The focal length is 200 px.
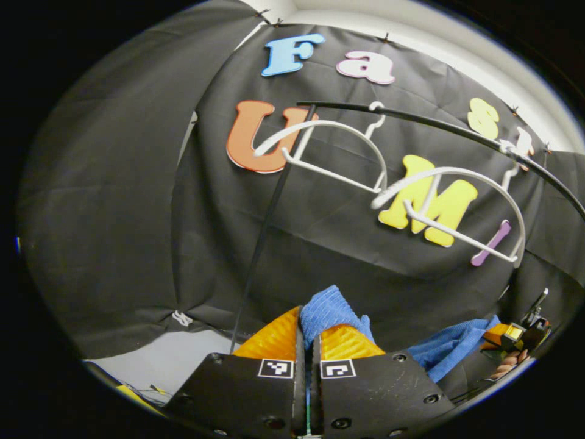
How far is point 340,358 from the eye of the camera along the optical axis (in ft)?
0.219

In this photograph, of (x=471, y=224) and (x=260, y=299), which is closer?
(x=471, y=224)

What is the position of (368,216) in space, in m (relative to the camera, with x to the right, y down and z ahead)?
(0.240, -0.011, 0.583)

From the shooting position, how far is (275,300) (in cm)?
72.3

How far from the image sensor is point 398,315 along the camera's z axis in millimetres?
603

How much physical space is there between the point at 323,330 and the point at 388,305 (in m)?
0.681

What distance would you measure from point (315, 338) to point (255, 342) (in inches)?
1.31

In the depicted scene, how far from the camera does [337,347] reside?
0.254ft

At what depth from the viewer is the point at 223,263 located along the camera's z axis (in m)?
0.775

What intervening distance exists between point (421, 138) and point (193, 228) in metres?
0.944

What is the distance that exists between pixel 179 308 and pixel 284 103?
3.969 ft

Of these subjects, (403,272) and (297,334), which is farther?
(403,272)

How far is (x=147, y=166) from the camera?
20.36 inches

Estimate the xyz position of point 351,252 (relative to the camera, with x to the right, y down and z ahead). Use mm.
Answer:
(193, 121, 607)

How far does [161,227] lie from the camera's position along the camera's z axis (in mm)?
634

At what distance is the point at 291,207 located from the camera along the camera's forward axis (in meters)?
0.627

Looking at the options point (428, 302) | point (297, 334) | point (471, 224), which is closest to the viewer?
point (297, 334)
